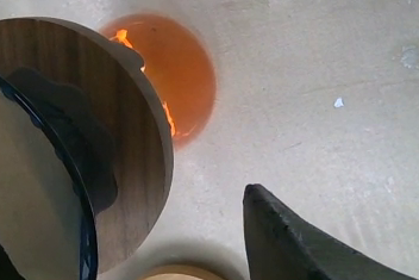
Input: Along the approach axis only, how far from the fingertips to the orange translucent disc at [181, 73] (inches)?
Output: 5.3 inches along the approach axis.
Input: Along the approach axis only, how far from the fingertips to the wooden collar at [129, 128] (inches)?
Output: 0.7 inches along the approach axis.
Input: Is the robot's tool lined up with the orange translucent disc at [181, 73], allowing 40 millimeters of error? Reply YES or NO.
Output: NO.
